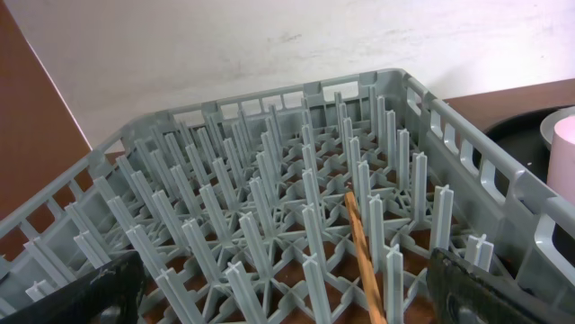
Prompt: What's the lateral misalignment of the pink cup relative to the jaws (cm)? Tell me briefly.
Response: Close to 24.6 centimeters right.

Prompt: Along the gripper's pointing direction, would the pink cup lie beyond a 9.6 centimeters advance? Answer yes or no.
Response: Yes.

